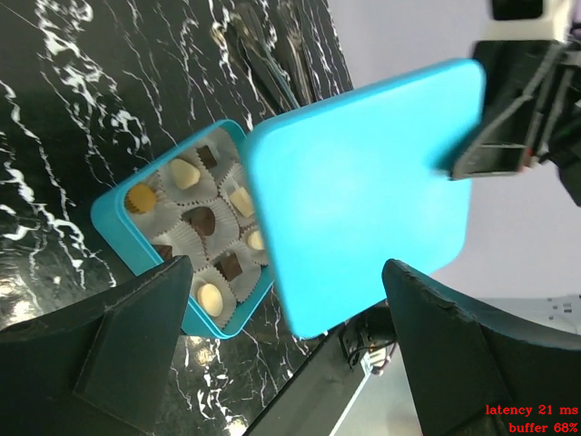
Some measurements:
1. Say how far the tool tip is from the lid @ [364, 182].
109 mm
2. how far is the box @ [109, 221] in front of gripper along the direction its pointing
117 mm
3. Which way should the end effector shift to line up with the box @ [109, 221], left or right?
left
